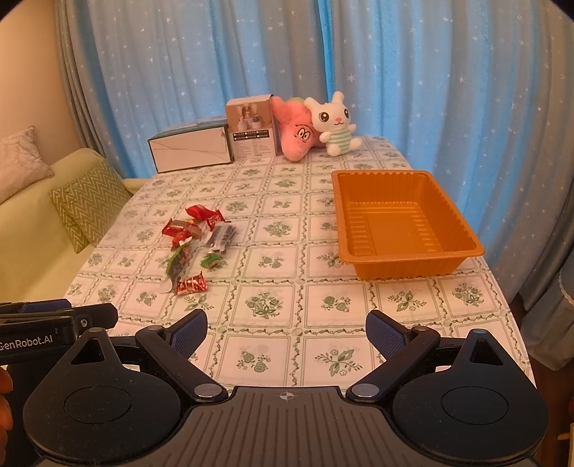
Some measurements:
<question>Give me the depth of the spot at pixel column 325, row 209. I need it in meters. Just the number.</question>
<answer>0.54</answer>
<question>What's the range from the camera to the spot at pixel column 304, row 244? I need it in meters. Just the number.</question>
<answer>0.47</answer>
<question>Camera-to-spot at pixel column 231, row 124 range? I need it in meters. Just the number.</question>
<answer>0.74</answer>
